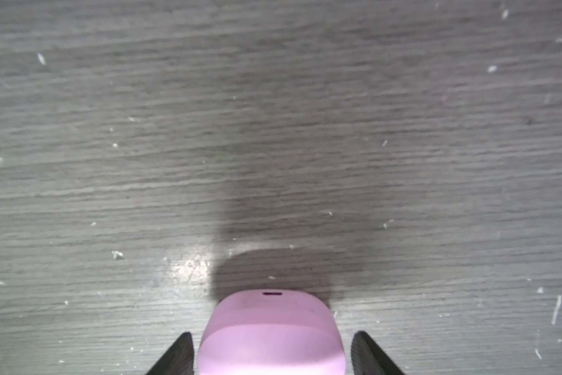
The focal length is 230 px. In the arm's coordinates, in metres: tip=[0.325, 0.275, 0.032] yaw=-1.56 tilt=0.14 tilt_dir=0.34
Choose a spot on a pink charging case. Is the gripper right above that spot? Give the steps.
Pink charging case: pixel (258, 371)
Going straight down, the gripper lands at: (279, 343)
Error right in the picture: about -0.008 m
Error up in the picture: about -0.003 m
Picture right, in the arm's axes = (cos(yaw), sin(yaw)) = (cos(-1.56), sin(-1.56)) = (0.011, -1.000)
Picture up, in the arm's axes = (-sin(yaw), cos(yaw)) = (1.000, 0.011)
Move = error right * picture right + error up * picture up = -0.008 * (0.011, -1.000) + (-0.003) * (1.000, 0.011) = (-0.003, 0.008) m
Target = tip + move = (0.325, 0.275) + (-0.003, 0.008) = (0.322, 0.283) m
Distance to move = sqrt((-0.003)^2 + 0.008^2) = 0.009 m
Lined up (within 0.02 m)? 0.009 < 0.02, so yes
